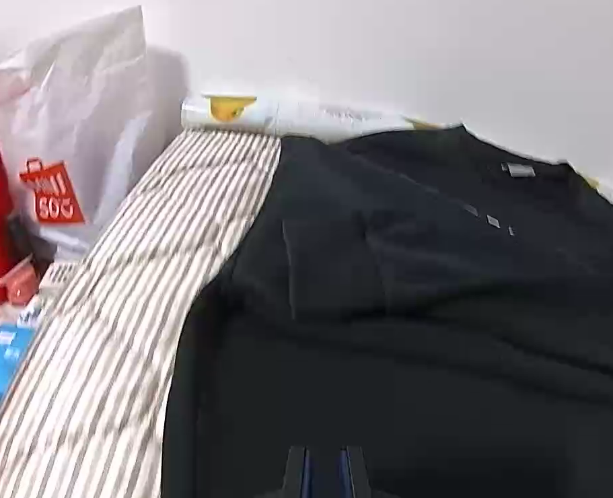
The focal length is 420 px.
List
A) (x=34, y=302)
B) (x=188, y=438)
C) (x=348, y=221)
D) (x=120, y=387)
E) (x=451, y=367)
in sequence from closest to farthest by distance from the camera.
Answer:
(x=188, y=438)
(x=120, y=387)
(x=451, y=367)
(x=348, y=221)
(x=34, y=302)

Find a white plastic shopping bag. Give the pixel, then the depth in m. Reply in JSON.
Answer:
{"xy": [81, 109], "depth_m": 0.404}

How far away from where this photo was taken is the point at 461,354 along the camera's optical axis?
236mm

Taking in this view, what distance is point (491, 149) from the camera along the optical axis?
1.529ft

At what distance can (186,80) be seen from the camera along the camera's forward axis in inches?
19.84

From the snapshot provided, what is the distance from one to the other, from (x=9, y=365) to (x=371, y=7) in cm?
55.2

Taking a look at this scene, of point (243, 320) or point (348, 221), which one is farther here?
point (348, 221)

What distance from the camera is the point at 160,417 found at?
0.19 m

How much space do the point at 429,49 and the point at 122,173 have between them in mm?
400

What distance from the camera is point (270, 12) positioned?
454 millimetres

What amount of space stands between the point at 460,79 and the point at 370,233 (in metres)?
0.33

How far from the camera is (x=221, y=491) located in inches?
6.06

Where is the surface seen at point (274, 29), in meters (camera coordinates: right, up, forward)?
(-0.041, 0.279, 0.466)

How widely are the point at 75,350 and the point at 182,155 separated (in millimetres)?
267

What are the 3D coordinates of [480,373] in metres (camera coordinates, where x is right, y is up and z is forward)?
(0.107, -0.072, 0.228)

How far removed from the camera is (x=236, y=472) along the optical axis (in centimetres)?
16.2

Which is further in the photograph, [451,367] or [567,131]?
[567,131]

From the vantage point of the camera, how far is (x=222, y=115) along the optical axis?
47.4 centimetres
